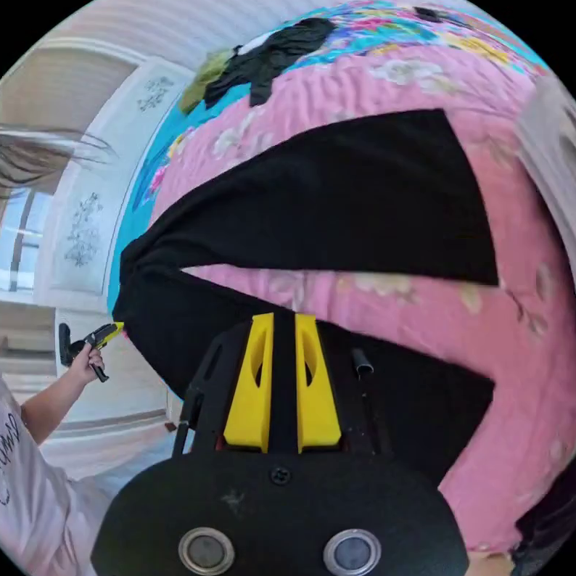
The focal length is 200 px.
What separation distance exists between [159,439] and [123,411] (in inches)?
14.65

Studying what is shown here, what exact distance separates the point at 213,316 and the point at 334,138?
0.333m

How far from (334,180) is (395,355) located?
0.715 feet

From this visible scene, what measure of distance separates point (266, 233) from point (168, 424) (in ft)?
6.278

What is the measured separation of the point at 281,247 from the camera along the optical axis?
274mm

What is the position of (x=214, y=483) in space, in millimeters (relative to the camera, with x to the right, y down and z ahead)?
(-19, 49, 34)

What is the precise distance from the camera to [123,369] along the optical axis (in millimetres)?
1113

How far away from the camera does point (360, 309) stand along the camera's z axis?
207mm

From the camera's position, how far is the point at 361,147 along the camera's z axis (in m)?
0.227

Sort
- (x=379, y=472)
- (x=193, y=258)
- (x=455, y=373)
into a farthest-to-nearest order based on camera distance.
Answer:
(x=193, y=258), (x=455, y=373), (x=379, y=472)

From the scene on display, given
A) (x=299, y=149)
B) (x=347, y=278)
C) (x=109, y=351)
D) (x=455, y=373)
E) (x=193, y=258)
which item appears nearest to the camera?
(x=455, y=373)

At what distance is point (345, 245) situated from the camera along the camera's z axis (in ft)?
0.738

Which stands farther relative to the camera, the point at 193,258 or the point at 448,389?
the point at 193,258

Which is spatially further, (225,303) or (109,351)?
(109,351)

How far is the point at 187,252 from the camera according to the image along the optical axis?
397 mm

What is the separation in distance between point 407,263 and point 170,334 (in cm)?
44.6

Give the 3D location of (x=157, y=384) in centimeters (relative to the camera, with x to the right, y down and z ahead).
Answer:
(-108.7, 76.8, 135.1)

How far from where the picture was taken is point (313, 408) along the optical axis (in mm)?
63

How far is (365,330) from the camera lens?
0.656 feet

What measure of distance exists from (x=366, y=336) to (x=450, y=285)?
3.89 inches

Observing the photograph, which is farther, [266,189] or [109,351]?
[109,351]

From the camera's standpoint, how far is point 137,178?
95.0 cm

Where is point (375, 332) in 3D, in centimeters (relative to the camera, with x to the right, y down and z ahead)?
(8.9, 4.3, 19.3)
